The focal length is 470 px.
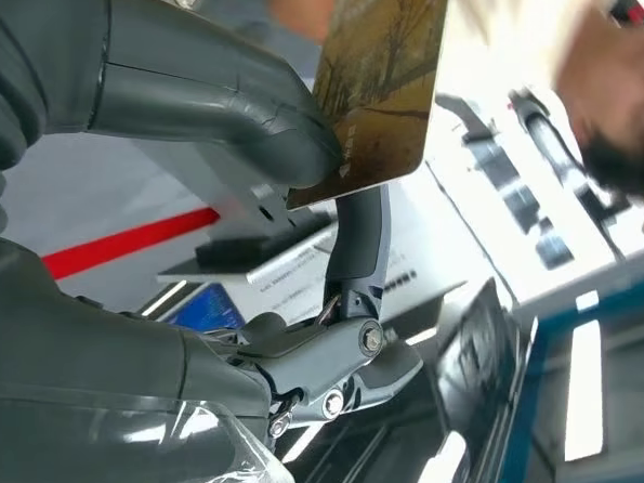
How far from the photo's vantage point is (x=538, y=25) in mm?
700

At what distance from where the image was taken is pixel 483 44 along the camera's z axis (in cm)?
69.6

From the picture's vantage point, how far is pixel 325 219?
1.336 meters

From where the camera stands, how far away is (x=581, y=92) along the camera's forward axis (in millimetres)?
734

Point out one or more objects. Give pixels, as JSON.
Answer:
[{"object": "golden-brown room key card", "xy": [384, 79]}]

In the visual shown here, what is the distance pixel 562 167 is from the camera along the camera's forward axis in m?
1.819

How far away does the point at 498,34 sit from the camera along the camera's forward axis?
2.268ft

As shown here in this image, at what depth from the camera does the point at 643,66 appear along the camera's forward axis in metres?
0.676

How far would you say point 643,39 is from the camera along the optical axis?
67.5cm
